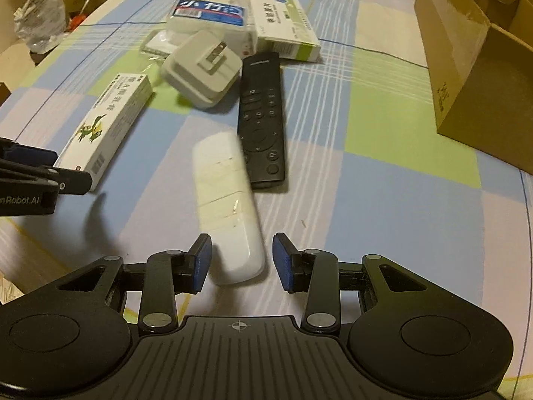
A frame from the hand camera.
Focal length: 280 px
To turn away from the white carton at (x=93, y=145), should the wrist camera pan left or right?
Right
Would someone who claims the white carton at (x=93, y=145) lies right of the image centre be mistaken?
Yes
